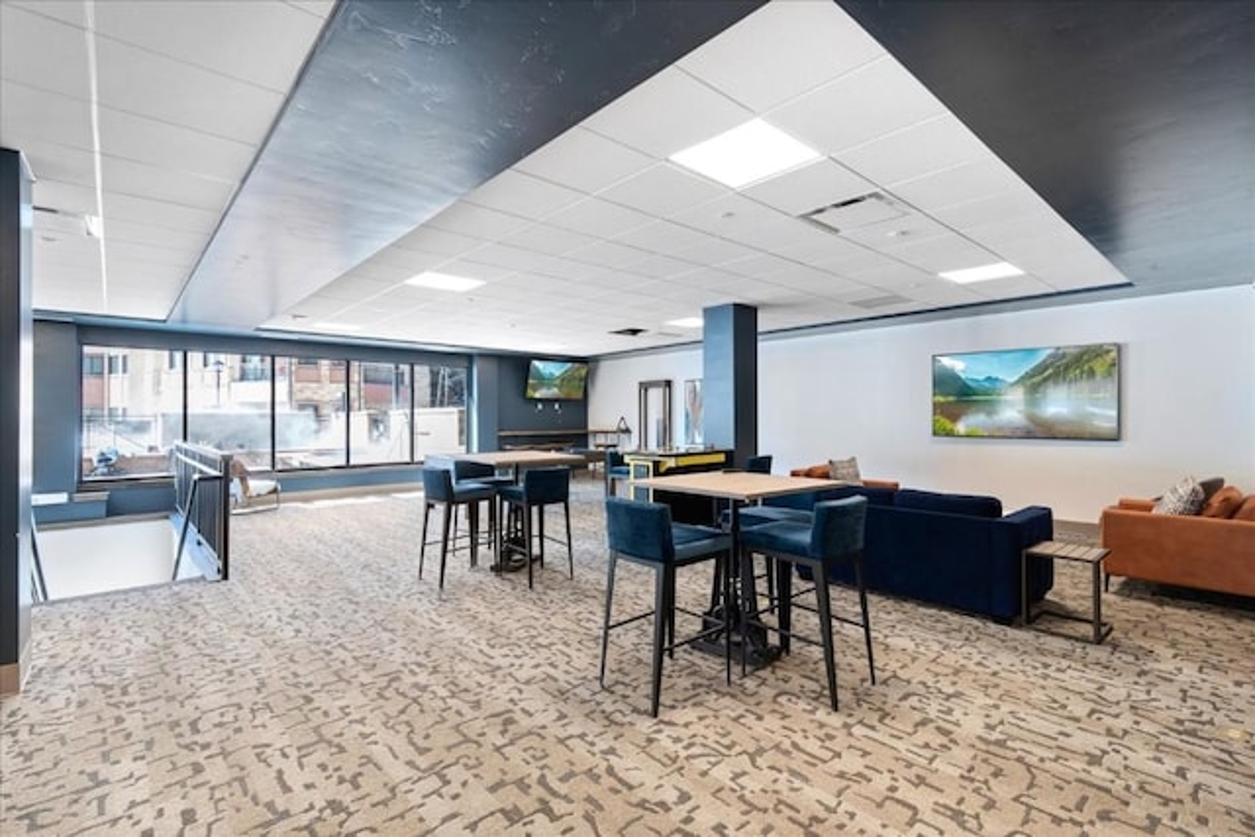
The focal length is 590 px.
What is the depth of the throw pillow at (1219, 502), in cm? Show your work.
Endpoints: (1233, 486), (1214, 518)
True span ≈ 27.5 cm
Span in the image = √((1233 − 1214)² + (518 − 486)²) = 37 px
Depth = focal length × true span ÷ span in the image = 590 × 27.5 ÷ 37 = 438.5 cm
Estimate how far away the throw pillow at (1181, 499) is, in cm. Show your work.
Endpoints: (1157, 498), (1204, 498)
True span ≈ 34.9 cm
Span in the image = 1204 − 1157 = 47 px
Depth = focal length × true span ÷ span in the image = 590 × 34.9 ÷ 47 = 438.1 cm
